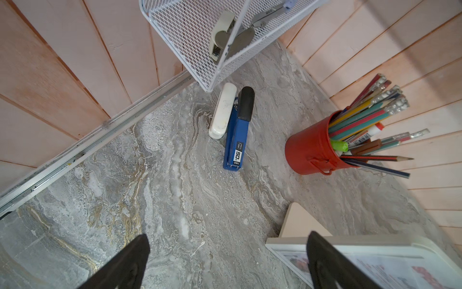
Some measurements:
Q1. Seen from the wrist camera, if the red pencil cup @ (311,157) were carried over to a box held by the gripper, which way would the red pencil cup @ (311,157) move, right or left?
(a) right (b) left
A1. b

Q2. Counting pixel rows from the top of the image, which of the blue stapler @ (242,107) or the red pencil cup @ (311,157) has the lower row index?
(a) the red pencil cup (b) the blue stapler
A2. b

